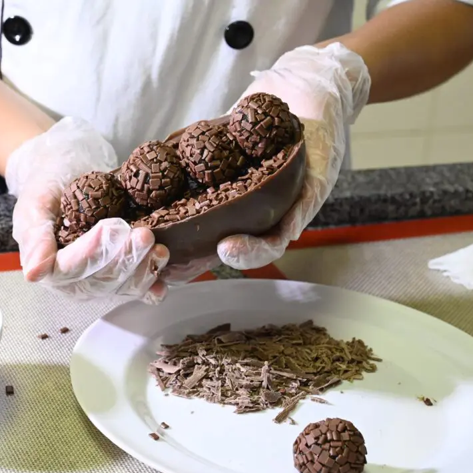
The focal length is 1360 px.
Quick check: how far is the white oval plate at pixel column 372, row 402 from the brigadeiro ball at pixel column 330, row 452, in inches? 3.7in
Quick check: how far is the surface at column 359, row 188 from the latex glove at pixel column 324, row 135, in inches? 6.6in
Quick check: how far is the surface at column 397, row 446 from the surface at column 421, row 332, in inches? 4.7in
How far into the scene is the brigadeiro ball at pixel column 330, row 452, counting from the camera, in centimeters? 67.3cm
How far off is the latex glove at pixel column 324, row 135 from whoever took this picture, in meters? 0.839m
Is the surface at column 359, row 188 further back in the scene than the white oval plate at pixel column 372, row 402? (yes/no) yes
